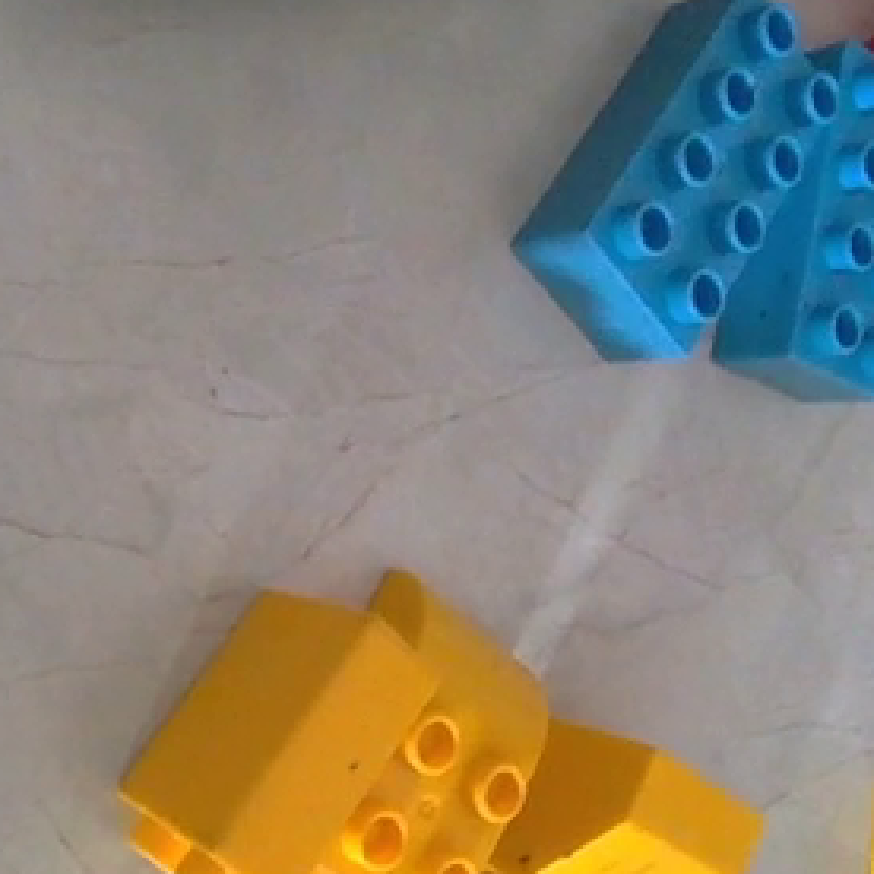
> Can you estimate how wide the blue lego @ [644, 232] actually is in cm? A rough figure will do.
4 centimetres
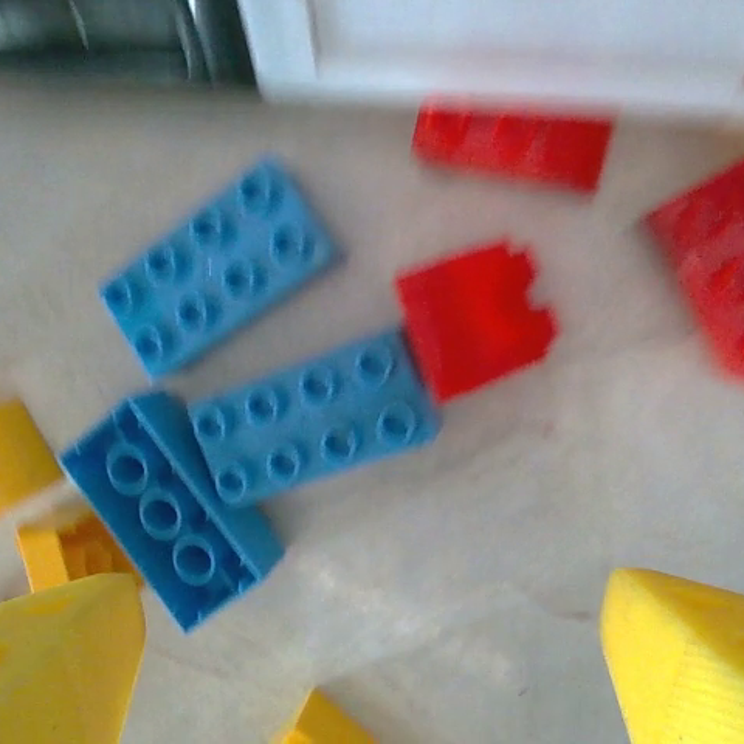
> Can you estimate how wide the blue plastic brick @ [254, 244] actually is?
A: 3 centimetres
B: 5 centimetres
A
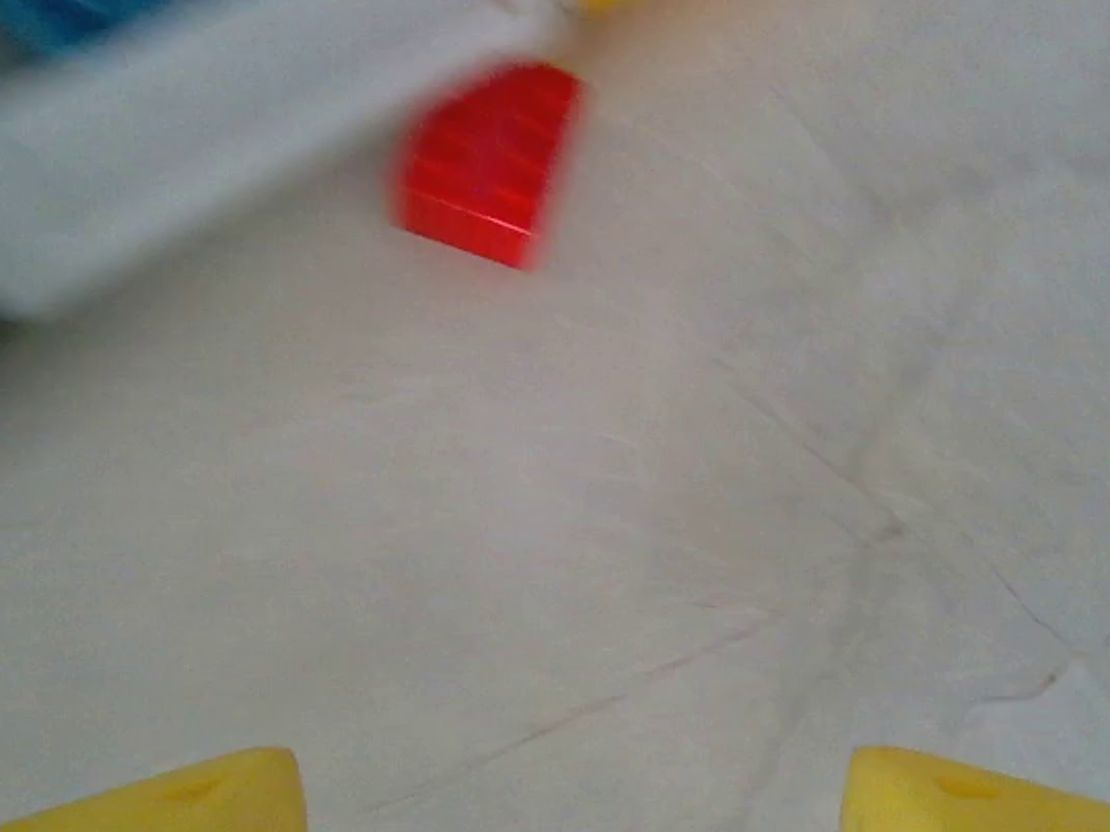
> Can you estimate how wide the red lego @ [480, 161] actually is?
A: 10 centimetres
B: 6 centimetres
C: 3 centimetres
C
